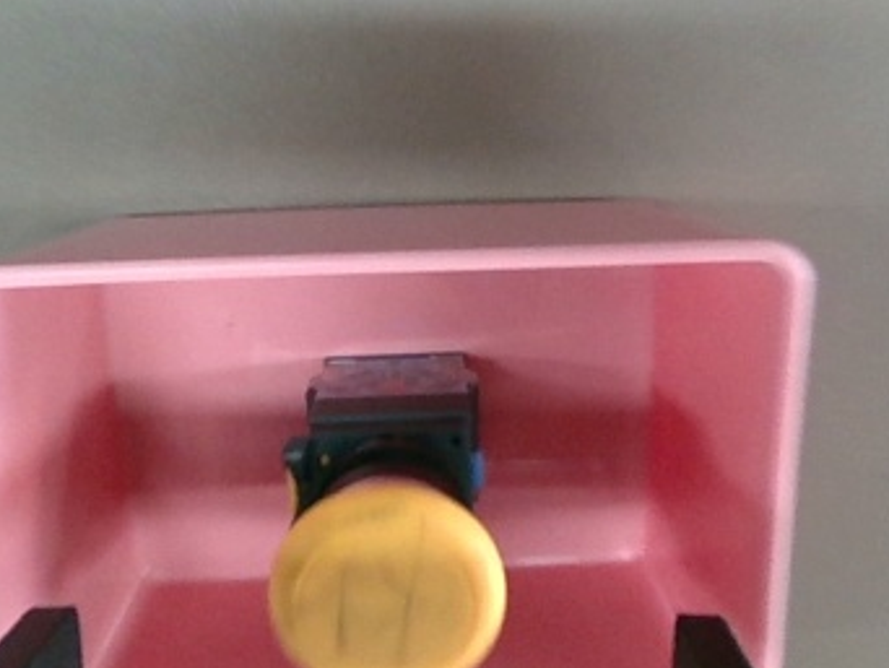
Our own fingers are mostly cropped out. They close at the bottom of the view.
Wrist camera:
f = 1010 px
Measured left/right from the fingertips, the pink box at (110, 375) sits seven centimetres to the left.
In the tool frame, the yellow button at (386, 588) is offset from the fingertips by zero centimetres to the left, one centimetre up and zero centimetres back.
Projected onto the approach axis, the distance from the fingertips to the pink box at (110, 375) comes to eight centimetres.
